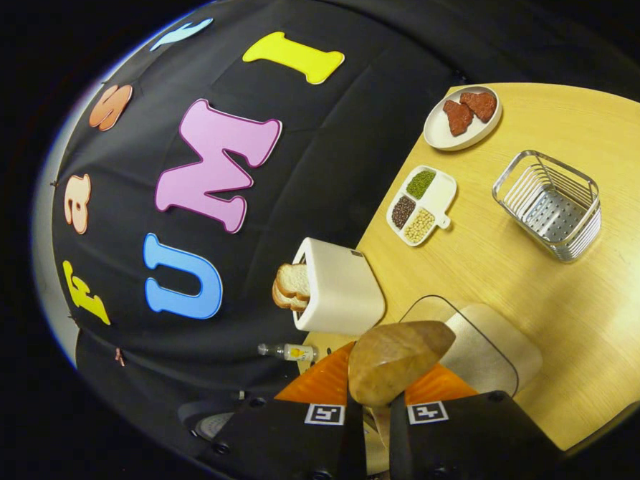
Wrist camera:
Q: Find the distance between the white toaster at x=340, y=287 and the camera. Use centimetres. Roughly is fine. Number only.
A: 41
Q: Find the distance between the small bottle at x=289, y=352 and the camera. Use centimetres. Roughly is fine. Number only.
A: 65
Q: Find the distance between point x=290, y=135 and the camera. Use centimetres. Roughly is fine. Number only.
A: 57
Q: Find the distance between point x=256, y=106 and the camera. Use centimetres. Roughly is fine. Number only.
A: 52
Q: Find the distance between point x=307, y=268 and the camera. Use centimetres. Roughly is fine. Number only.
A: 46
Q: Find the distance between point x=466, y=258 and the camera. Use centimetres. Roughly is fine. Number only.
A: 30
